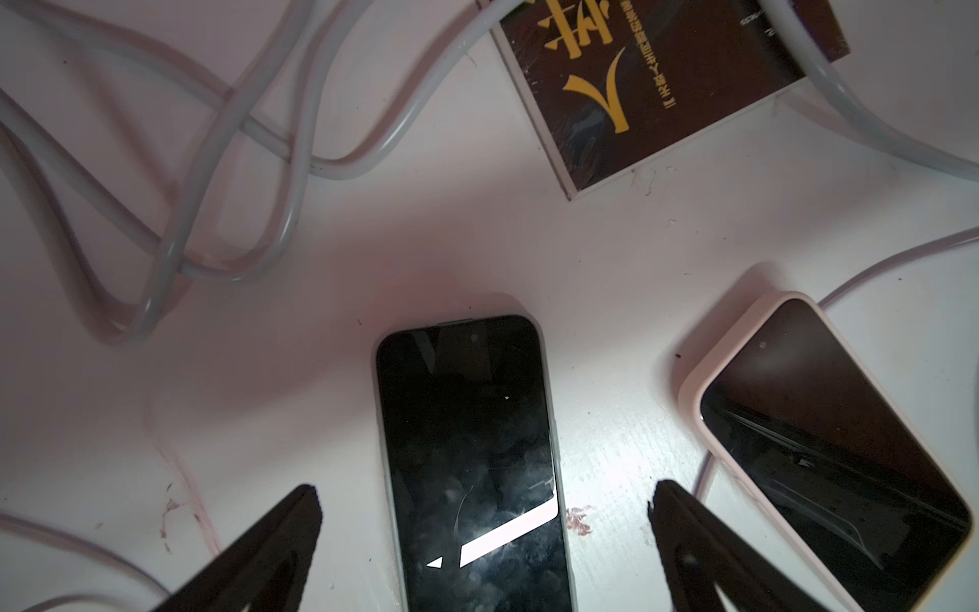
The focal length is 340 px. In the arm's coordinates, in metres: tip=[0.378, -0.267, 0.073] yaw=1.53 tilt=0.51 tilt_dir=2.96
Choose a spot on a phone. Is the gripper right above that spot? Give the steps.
Phone: pixel (464, 402)
Where the gripper would land: (477, 435)
Gap right in the picture: about -0.006 m
Gap up in the picture: about 0.013 m
Picture right, in the arm's axes = (cos(yaw), sin(yaw)) = (cos(1.53), sin(1.53)) = (0.041, 0.999)
Picture up, in the arm's axes = (-sin(yaw), cos(yaw)) = (-0.999, 0.041)
Move = gap right * picture right + gap up * picture up = -0.006 * (0.041, 0.999) + 0.013 * (-0.999, 0.041) = (-0.013, -0.005) m
Goal = tip + move = (0.378, -0.267) + (-0.013, -0.005) = (0.365, -0.272) m
Length of the move = sqrt((-0.013)^2 + (-0.005)^2) = 0.014 m
Lined up (within 0.02 m)? 0.014 < 0.02, so yes
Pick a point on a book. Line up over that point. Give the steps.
Book: pixel (627, 73)
Where the gripper would land: (477, 435)
Gap right in the picture: about 0.065 m
Gap up in the picture: about 0.146 m
Picture right, in the arm's axes = (cos(yaw), sin(yaw)) = (cos(1.53), sin(1.53)) = (0.041, 0.999)
Picture up, in the arm's axes = (-sin(yaw), cos(yaw)) = (-0.999, 0.041)
Move = gap right * picture right + gap up * picture up = 0.065 * (0.041, 0.999) + 0.146 * (-0.999, 0.041) = (-0.143, 0.071) m
Goal = tip + move = (0.378, -0.267) + (-0.143, 0.071) = (0.235, -0.196) m
Length of the move = sqrt((-0.143)^2 + 0.071^2) = 0.160 m
Lined up before moving (within 0.02 m)? 0.160 >= 0.02, so no
